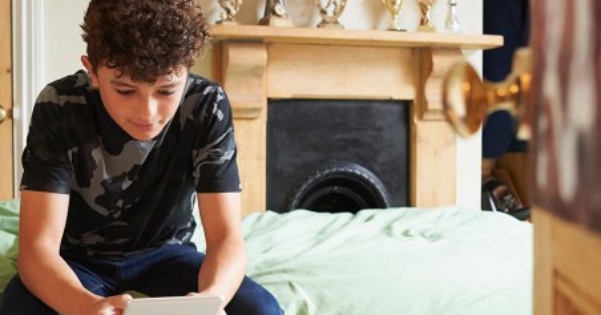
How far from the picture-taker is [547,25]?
333 millimetres

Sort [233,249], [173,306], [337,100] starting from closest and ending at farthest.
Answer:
[173,306] < [233,249] < [337,100]

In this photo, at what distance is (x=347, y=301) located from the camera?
143cm

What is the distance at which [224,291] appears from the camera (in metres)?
1.21

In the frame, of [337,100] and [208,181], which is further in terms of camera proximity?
[337,100]

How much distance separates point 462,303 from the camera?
1.47 m

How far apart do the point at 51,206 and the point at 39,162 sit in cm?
7

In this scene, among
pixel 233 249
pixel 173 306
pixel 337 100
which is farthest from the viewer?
pixel 337 100

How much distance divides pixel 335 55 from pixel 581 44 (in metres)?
3.04

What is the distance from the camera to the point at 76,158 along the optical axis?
1.36 m

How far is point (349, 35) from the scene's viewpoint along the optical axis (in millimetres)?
3164

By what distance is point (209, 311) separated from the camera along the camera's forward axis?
1085 millimetres

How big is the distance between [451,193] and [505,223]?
4.09 ft

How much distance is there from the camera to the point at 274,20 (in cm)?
314

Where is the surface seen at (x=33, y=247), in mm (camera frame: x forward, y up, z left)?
(1237, -128, 377)

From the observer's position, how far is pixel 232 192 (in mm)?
1376

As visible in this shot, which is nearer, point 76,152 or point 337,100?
point 76,152

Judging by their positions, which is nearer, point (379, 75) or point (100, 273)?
point (100, 273)

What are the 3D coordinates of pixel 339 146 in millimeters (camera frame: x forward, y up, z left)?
(3383, 40, -148)

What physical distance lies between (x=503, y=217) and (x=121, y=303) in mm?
1437

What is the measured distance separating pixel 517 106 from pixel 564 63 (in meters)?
0.07

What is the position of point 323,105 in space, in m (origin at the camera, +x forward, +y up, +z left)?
(3.35, 0.19, -0.09)

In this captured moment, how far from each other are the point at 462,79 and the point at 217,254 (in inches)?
37.0
